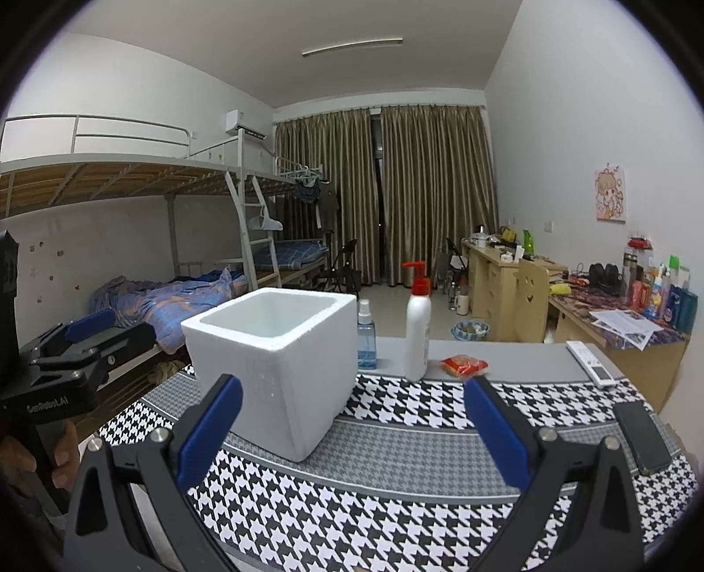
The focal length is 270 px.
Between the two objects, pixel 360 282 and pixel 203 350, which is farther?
pixel 360 282

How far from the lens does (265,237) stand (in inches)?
139.14

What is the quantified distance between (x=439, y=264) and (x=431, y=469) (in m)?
3.41

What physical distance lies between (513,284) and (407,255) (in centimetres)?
224.6

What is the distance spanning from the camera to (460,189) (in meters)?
3.39

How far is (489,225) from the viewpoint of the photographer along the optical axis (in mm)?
3379

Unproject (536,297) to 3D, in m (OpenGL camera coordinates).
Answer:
(0.809, 0.008, -0.987)

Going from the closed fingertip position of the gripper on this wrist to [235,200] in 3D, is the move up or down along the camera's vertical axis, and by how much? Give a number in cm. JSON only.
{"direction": "up", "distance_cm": 76.2}

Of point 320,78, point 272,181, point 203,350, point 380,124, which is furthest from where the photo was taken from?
point 380,124

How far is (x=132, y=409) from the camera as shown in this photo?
1.075ft

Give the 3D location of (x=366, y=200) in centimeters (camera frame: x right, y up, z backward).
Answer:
(21.0, 144.1, -376.6)

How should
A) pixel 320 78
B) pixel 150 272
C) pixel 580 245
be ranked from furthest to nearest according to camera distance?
pixel 320 78, pixel 150 272, pixel 580 245

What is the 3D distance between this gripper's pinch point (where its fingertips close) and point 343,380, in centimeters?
24.8

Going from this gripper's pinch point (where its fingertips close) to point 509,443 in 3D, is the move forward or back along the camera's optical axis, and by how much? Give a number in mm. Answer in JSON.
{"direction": "back", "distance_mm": 61}

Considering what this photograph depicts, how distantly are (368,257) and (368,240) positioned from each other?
24.4 cm

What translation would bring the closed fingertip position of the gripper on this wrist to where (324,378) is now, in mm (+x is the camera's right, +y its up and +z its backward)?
(-33, -57, -181)

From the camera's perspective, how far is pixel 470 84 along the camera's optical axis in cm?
274.9

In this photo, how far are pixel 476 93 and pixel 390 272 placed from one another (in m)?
3.22

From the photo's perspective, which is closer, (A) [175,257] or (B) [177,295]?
(B) [177,295]

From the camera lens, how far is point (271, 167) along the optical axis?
153.73 inches

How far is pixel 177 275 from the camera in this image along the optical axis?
7.744 feet

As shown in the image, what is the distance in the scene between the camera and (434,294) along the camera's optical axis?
3.53 m

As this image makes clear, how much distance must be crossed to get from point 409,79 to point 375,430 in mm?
4273

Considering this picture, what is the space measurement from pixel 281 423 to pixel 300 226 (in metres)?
4.12

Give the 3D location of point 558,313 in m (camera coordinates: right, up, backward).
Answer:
(0.880, -0.058, -0.905)

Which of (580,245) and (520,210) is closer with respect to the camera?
(580,245)

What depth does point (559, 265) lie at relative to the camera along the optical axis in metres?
1.57
